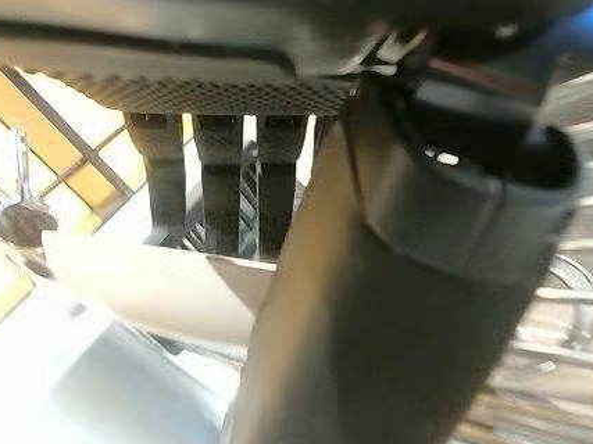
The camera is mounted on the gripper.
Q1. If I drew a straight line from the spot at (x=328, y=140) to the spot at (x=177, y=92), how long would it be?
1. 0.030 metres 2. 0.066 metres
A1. 1. 0.030 metres

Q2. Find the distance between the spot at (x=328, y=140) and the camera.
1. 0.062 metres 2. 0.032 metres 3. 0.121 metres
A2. 1. 0.062 metres

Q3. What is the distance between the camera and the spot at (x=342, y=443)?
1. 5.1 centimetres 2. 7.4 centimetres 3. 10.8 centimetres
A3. 2. 7.4 centimetres

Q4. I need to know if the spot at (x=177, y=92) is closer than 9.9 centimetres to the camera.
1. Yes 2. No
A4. 1. Yes

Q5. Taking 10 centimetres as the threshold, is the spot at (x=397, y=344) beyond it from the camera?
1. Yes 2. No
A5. 2. No

